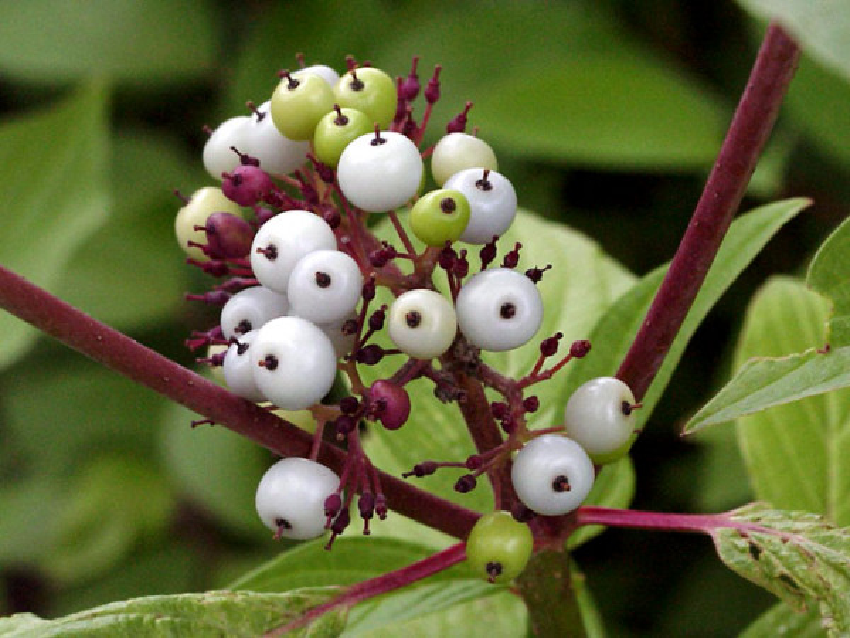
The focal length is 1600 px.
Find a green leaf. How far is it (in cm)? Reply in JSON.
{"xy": [704, 301], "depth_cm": 15.9}
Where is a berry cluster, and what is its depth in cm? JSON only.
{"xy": [337, 284], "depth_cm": 13.2}
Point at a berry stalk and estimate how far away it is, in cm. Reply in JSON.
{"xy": [713, 207], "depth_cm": 13.2}
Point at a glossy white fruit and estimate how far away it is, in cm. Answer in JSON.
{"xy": [293, 362], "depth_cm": 13.0}
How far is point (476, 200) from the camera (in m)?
0.14
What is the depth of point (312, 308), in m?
0.13
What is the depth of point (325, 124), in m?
0.14
